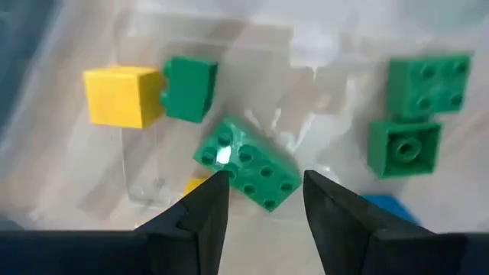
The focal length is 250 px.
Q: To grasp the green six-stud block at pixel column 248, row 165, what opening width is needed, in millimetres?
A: Something like 58 mm.
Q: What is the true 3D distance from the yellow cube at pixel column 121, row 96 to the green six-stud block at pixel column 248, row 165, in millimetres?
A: roughly 75 mm
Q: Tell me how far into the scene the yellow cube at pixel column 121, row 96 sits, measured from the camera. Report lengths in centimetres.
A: 12.4 cm from the camera.
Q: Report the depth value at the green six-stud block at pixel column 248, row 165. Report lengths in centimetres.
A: I'd say 13.8 cm.
